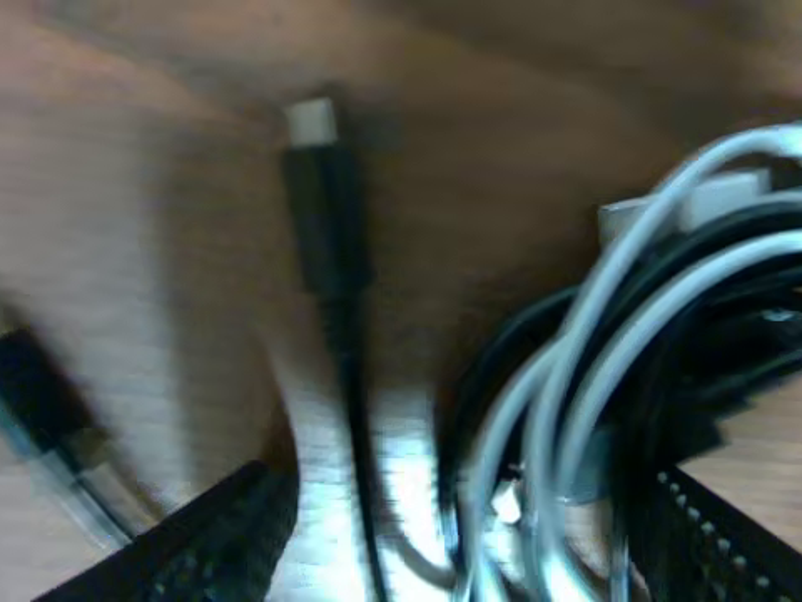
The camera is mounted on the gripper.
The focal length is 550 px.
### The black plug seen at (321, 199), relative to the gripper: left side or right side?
left

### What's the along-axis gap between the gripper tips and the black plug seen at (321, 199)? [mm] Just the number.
8

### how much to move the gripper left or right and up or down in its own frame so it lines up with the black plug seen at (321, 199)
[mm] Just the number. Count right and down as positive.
-20, -50

